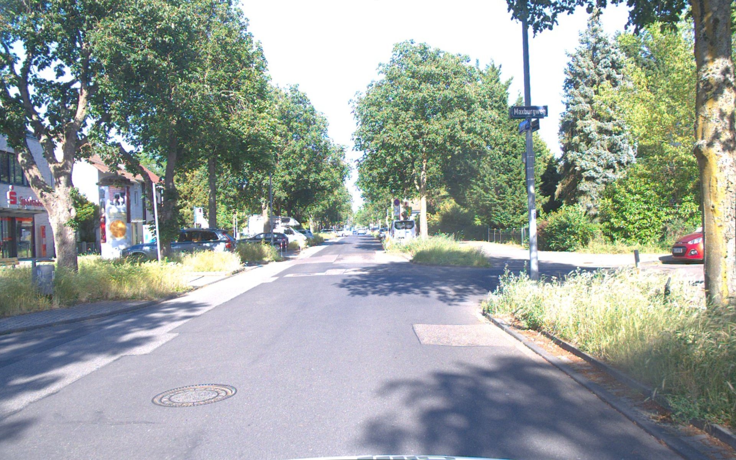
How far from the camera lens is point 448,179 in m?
47.1

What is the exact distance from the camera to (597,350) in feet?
22.9

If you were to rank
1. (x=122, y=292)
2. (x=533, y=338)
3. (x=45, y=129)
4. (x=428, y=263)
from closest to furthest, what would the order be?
(x=533, y=338)
(x=122, y=292)
(x=45, y=129)
(x=428, y=263)

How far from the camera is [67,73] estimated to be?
18.0 metres

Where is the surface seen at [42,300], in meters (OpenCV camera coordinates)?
(-6.98, 1.49, 13.04)

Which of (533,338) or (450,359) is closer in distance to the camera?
(450,359)

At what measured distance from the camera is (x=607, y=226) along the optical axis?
26.7m

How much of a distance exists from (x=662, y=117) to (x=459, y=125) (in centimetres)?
1308

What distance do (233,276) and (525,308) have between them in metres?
15.3

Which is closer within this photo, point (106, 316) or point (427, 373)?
point (427, 373)

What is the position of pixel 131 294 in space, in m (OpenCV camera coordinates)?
(-5.84, 1.57, 14.89)

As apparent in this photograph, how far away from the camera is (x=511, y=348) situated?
8.10 metres

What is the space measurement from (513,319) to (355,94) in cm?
3099

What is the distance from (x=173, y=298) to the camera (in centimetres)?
1563

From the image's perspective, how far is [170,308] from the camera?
520 inches

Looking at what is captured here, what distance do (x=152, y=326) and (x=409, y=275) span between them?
1045 centimetres

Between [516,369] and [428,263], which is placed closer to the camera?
[516,369]

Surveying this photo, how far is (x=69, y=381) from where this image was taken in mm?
6742

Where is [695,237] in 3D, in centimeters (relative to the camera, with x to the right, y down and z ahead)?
(1063, 35, 2051)

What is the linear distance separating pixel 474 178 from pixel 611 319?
3840cm

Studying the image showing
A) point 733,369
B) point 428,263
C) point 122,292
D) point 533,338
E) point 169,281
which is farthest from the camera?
point 428,263

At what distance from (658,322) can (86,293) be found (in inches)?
497

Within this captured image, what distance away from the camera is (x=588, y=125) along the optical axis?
144 feet
